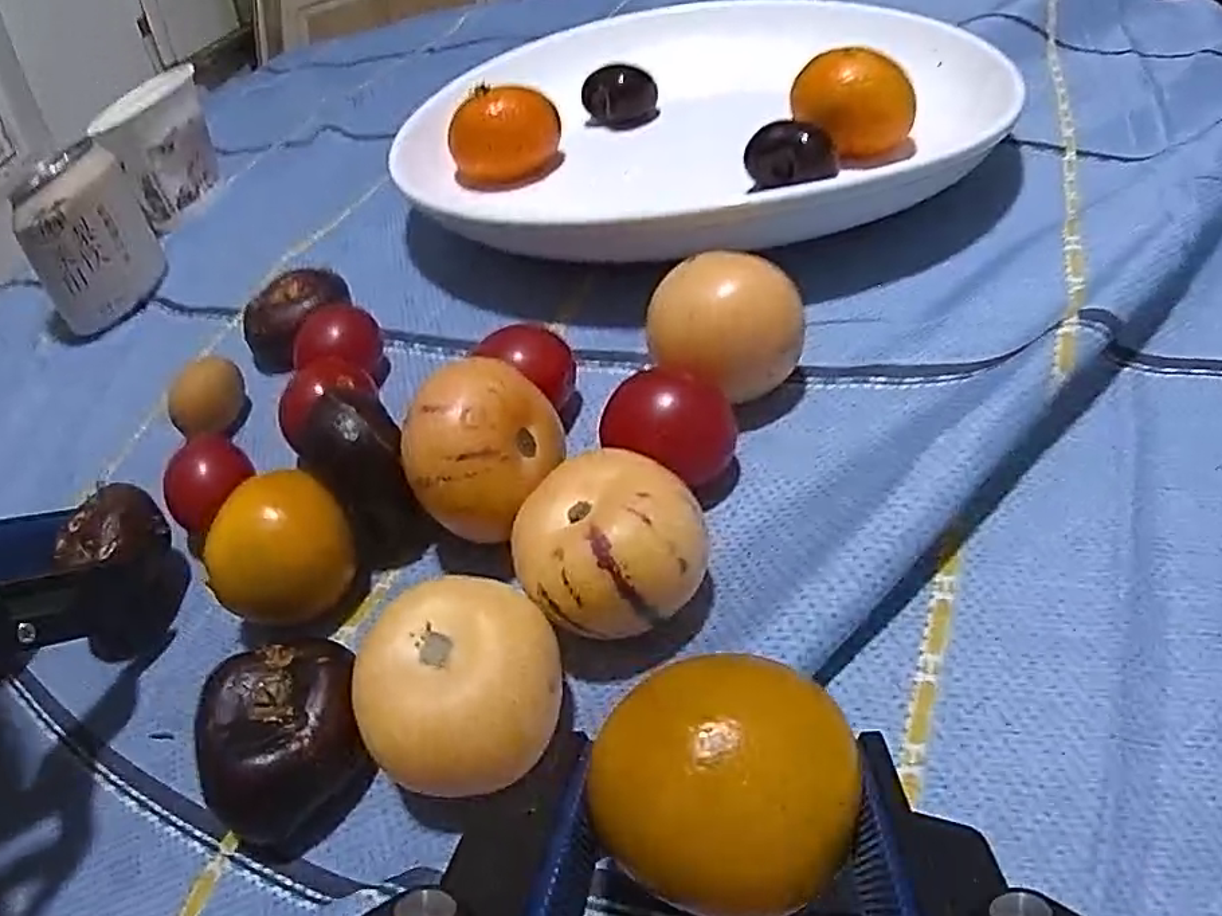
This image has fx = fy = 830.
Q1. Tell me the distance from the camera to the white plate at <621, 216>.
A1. Roughly 22.0 cm.

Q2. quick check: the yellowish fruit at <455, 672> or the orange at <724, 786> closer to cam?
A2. Closer: the orange

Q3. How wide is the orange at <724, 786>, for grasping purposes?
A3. Best guess: 3.6 cm.

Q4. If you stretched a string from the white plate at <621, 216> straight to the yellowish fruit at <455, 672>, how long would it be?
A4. ~14.1 cm

